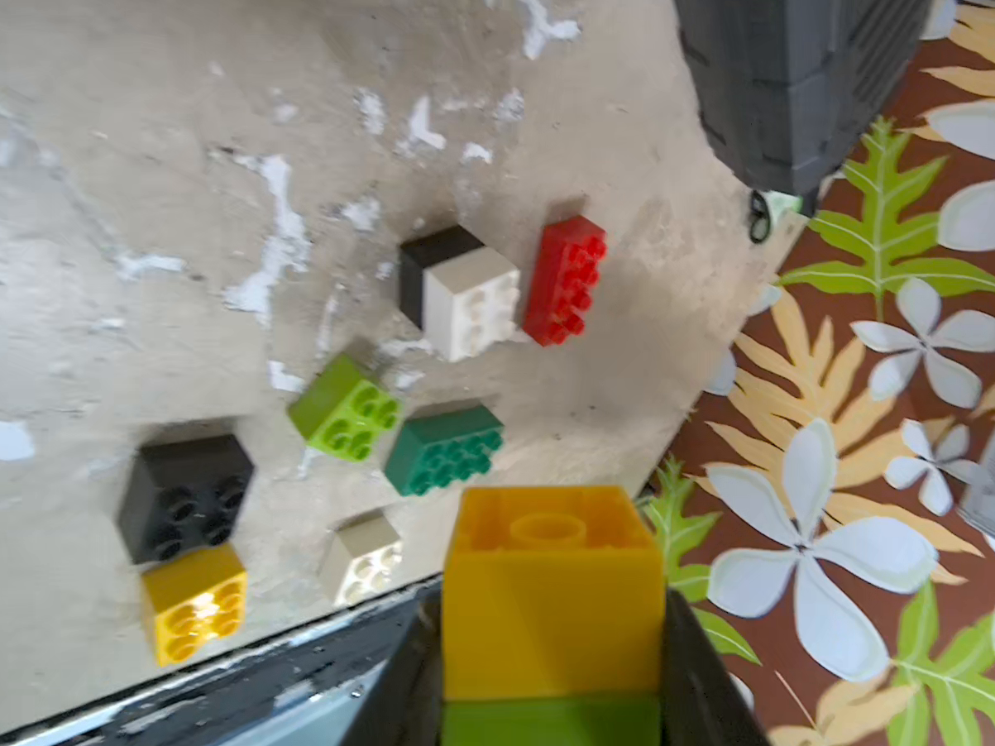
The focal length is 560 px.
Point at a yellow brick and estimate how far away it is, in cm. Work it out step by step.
Location: (556, 561)
Endpoints: (442, 594), (664, 593)
Span in pixels = sqrt((664 - 442)**2 + (594 - 593)**2) = 222 px
Physical span ~ 3.2 cm
Distance from the camera = focal length * physical span / span in pixels = 560 * 3.2 / 222 = 8.1 cm
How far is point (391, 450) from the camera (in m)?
0.288
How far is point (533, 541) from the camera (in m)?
0.084
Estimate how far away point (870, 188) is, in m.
0.719
